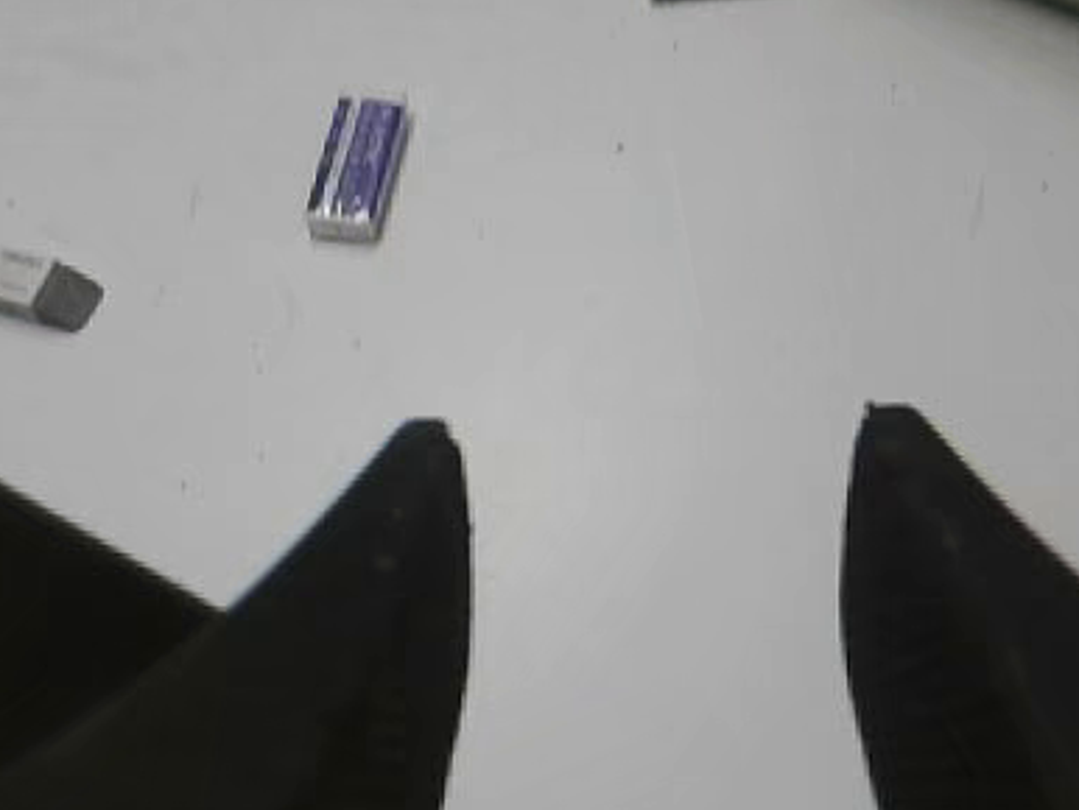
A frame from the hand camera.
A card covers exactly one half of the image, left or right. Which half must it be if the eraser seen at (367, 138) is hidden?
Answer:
left
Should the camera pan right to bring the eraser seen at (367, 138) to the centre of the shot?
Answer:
no
